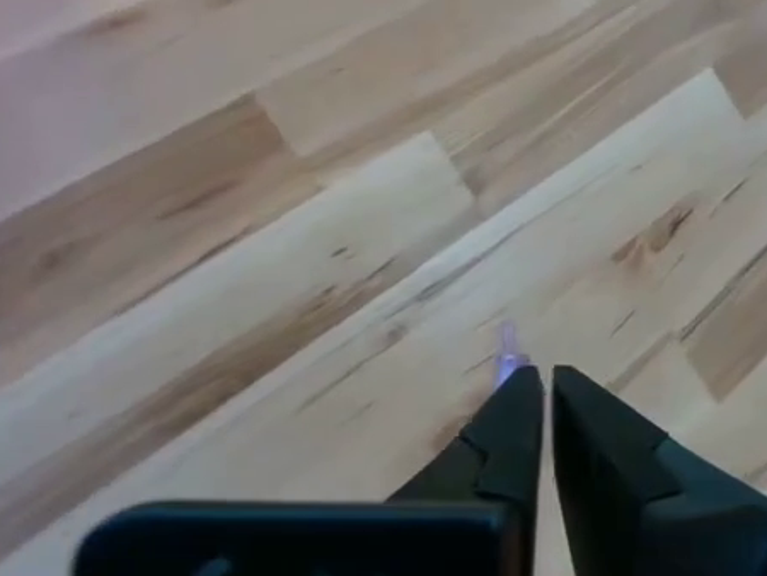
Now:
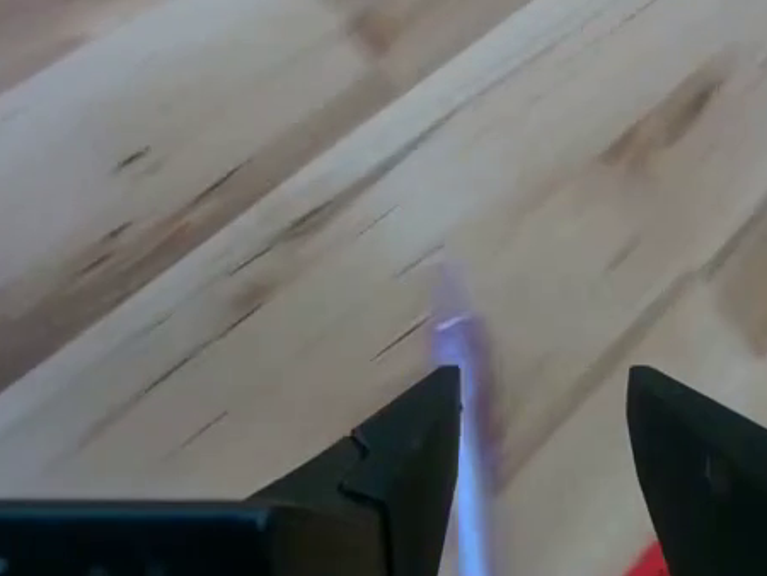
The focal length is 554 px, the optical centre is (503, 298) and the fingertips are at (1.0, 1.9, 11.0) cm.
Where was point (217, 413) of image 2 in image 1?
[371, 400]
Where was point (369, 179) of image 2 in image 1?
[467, 267]
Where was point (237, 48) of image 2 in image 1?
[401, 191]
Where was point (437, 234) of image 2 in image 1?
[504, 302]
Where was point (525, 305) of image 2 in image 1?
[556, 351]
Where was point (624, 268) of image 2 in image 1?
[622, 332]
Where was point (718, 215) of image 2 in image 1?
[689, 298]
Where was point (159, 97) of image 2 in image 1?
[357, 218]
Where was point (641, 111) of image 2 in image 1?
[639, 229]
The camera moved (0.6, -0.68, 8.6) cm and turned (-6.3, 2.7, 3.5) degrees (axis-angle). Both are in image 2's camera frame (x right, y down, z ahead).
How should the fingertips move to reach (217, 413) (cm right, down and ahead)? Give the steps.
Match in image 1: (371, 400)
Lens distortion: small
Corrected for the turn = (371, 400) rotated by (6.3, -2.7, -3.5) degrees = (350, 347)
Disparity in x = 350 - 217 = 133 px
Pixels from centre = 350 - 503 = -153 px
Depth = (focal length * move right - pixels from centre * move ahead) / disparity = (554 * 0.6 - (-153) * 8.6) / 133 = (332.4 - (-1315.8)) / 133 = 1648.2 / 133 = 12.4 cm
Right of the camera = (x - centre x) * depth / focal length = (217 - 503) * 12.4 / 554 = -6.4 cm
Down from the camera = (y - centre y) * depth / focal length = (413 - 298) * 12.4 / 554 = 2.6 cm
Offset = (right, down, depth) - fingertips = (-6.4, 2.6, 12.4) - (1.0, 1.9, 11.0) = (-7.4, 0.7, 1.4) cm
Between the fingers? no
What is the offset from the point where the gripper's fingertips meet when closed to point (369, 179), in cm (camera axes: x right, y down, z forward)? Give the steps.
Match in image 1: (467, 267)
Lens distortion: small
Corrected for the turn = (467, 267) rotated by (6.3, -2.7, -3.5) degrees = (436, 208)
Disparity in x = 436 - 369 = 67 px
Pixels from centre = 436 - 503 = -67 px
Depth = (focal length * move right - pixels from centre * move ahead) / disparity = (554 * 0.6 - (-67) * 8.6) / 67 = (332.4 - (-576.2)) / 67 = 908.6 / 67 = 13.6 cm
Right of the camera = (x - centre x) * depth / focal length = (369 - 503) * 13.6 / 554 = -3.3 cm
Down from the camera = (y - centre y) * depth / focal length = (179 - 298) * 13.6 / 554 = -2.9 cm
Offset = (right, down, depth) - fingertips = (-3.3, -2.9, 13.6) - (1.0, 1.9, 11.0) = (-4.3, -4.8, 2.6) cm
Between the fingers? no
